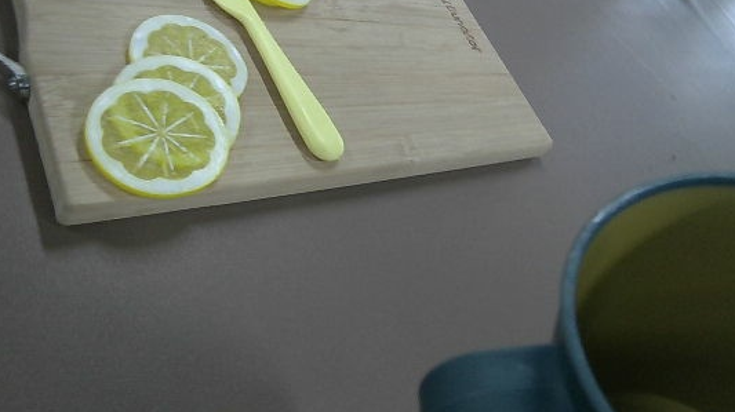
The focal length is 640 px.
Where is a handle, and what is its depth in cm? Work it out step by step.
Position in the image: (505, 396)
Opposite edges: (421, 405), (569, 390)
Size in the image = sqrt((569 - 421)^2 + (405 - 390)^2) = 149 px
Real size: about 2.9 cm
Depth = focal length * real size / size in the image = 640 * 2.9 / 149 = 12.5 cm
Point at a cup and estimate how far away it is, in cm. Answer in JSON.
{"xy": [691, 343], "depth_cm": 16.0}
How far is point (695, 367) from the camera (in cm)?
16.3
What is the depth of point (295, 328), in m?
0.280
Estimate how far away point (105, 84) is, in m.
0.283
